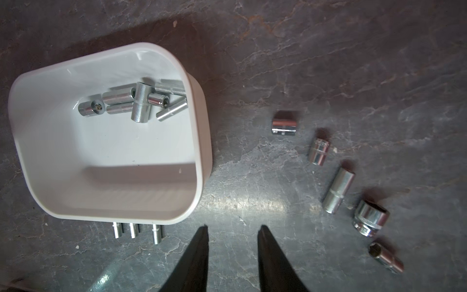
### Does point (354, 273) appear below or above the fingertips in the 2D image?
below

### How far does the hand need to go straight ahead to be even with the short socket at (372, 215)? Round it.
0.05m

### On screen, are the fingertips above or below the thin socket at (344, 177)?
below

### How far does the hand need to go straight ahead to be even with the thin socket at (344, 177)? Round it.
0.08m

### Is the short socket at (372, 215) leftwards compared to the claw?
no

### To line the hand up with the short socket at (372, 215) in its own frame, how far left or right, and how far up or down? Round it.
right 0.14m / down 0.04m

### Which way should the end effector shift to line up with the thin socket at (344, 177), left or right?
right

